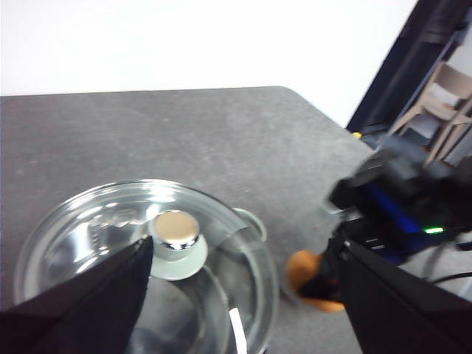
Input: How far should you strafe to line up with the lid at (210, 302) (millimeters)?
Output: 40 millimeters to the left to line up with the lid at (210, 302).
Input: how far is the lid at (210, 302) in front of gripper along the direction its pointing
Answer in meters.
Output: About 0.232 meters along the axis.
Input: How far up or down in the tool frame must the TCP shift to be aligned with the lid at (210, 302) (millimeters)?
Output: The up/down offset of the lid at (210, 302) from the tool axis, in gripper coordinates, is 229 millimeters down.
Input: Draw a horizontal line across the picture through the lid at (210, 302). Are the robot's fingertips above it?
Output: Yes.
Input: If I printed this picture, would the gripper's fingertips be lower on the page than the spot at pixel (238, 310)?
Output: No.
